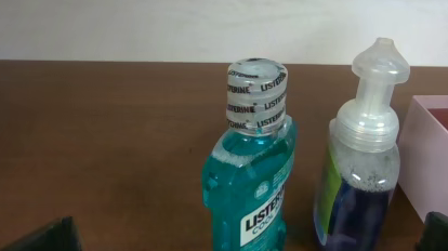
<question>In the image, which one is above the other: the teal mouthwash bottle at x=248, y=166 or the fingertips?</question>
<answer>the teal mouthwash bottle at x=248, y=166</answer>
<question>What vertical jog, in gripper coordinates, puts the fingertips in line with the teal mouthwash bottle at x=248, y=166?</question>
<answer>down 34 mm</answer>
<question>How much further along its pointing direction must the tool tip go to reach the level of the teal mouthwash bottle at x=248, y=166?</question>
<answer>approximately 79 mm</answer>
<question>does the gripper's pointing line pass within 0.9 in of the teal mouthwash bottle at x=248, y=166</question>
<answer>nope</answer>
